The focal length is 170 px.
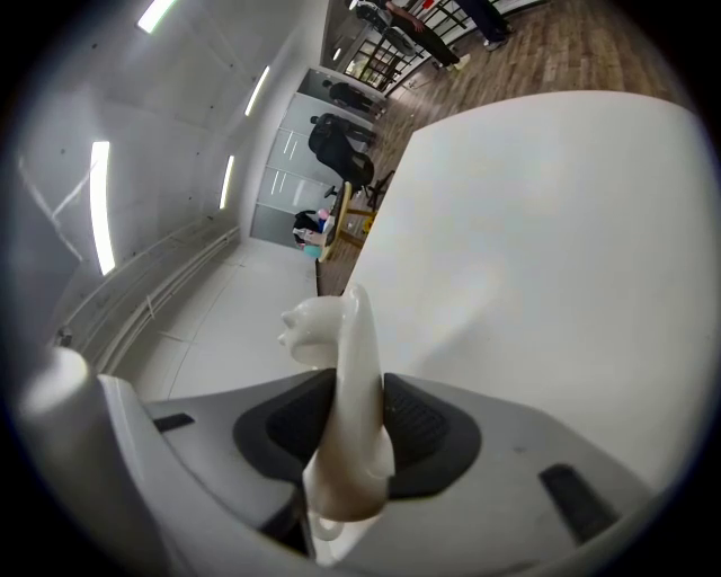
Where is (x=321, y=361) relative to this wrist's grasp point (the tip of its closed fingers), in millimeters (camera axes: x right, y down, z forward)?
(-20, 0, 6)

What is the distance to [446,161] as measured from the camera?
0.195 meters

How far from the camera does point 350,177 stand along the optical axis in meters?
1.592

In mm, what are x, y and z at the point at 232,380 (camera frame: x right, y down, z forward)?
(-1643, 1223, 1720)

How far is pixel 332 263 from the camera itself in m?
3.714

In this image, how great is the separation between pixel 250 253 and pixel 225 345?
10.395 ft

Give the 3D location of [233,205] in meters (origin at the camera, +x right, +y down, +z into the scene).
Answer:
(-3.645, -2.331, 3.973)

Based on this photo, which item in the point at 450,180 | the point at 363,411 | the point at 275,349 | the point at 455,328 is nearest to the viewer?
the point at 363,411

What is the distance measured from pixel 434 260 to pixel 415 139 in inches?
11.20

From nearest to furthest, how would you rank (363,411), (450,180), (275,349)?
(363,411)
(450,180)
(275,349)

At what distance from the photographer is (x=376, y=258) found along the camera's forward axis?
32.2cm

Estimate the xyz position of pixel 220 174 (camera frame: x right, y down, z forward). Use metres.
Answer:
(-3.717, -2.990, 3.252)

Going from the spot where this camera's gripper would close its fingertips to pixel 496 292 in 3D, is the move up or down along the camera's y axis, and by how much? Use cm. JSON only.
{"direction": "up", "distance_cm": 4.8}

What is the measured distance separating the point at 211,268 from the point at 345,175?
372.2 cm

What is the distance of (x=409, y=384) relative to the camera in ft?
0.251

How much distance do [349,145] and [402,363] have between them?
202.6cm

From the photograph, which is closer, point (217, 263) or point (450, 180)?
point (450, 180)

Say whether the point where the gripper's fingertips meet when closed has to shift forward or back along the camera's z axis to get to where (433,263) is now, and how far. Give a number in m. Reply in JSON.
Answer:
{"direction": "forward", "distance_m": 0.089}

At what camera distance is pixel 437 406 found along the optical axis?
64 mm

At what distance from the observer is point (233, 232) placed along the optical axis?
13.214 feet

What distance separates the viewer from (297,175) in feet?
13.246

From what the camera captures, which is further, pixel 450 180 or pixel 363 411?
pixel 450 180

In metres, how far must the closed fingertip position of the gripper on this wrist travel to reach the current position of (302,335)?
0.037

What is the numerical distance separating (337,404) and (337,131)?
199.2 cm

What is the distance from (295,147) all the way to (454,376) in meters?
5.454

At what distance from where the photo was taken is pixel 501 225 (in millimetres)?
123

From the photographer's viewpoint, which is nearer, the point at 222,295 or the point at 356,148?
the point at 222,295
